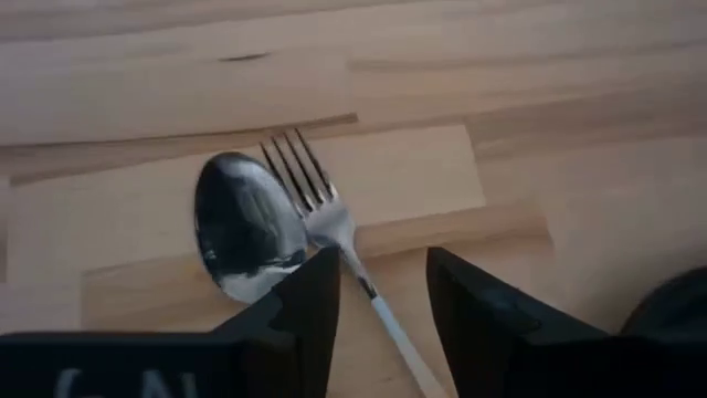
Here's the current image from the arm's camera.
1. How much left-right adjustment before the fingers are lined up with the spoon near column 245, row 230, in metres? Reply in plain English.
The lateral shift required before the jaws line up with the spoon near column 245, row 230 is 0.05 m to the left.
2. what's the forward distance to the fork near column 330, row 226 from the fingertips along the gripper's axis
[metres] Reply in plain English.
Projected onto the approach axis, the distance from the fingertips to the fork near column 330, row 226 comes to 0.05 m.
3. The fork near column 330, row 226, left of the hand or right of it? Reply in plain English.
To bring the tool in line with the fork near column 330, row 226, nudge it left.
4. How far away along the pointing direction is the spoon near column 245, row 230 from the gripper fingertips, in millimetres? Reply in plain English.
The fingertips would draw even with the spoon near column 245, row 230 after a forward move of 25 mm.
